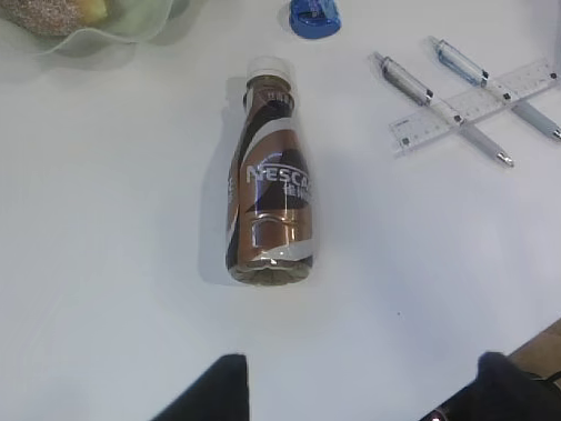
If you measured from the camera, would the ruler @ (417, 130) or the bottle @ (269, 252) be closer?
The bottle.
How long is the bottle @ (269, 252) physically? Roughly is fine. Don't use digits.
One hundred sixty-seven millimetres.
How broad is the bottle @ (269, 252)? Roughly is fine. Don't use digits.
Fifty-one millimetres.
